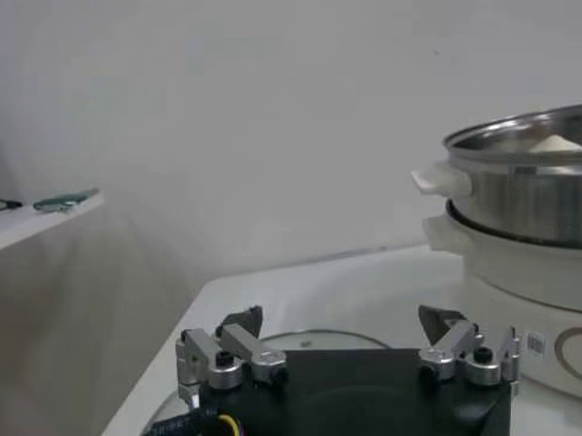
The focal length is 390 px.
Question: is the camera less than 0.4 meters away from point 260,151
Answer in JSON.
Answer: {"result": false}

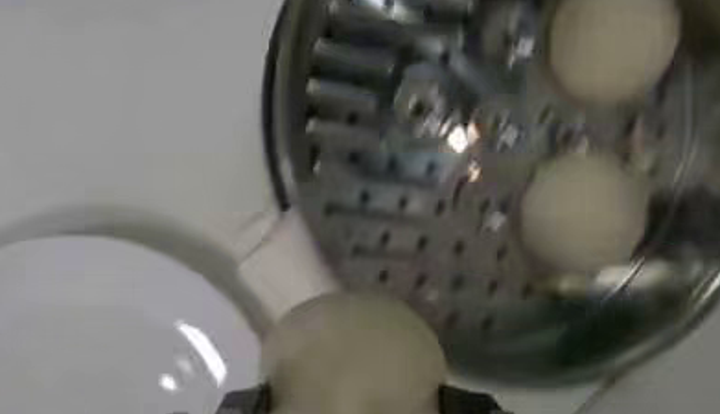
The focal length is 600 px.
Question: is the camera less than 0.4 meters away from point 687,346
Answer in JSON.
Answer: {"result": false}

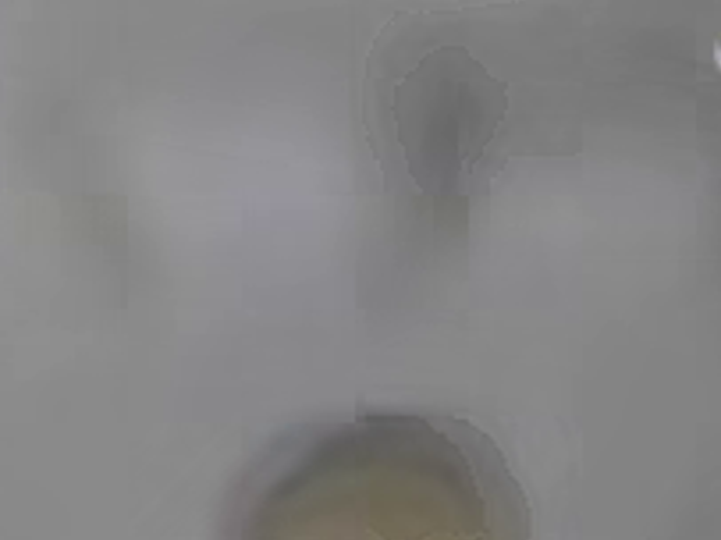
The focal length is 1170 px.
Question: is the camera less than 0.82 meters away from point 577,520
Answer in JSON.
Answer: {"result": true}

